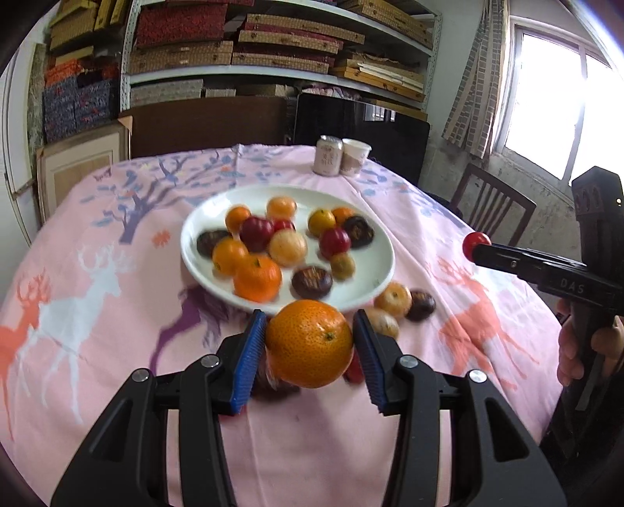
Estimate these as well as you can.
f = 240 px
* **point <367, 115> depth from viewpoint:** 46.4 in
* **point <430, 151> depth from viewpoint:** 58.5 in
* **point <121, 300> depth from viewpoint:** 7.6 in
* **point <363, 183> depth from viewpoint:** 21.3 in
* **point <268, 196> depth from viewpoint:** 14.4 in
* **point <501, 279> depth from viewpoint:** 12.6 in
